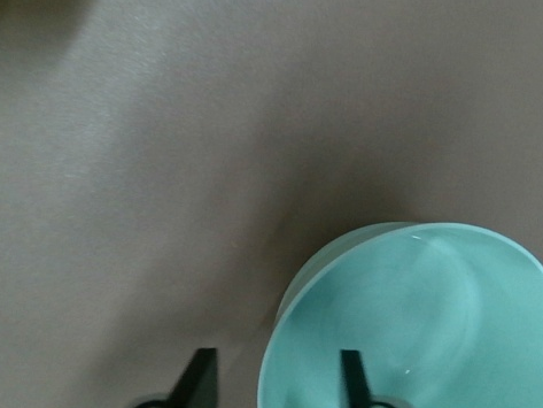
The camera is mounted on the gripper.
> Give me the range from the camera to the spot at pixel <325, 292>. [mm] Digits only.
189
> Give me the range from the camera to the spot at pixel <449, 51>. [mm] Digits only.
172
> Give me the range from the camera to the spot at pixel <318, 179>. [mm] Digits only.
179
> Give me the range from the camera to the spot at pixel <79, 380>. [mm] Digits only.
188
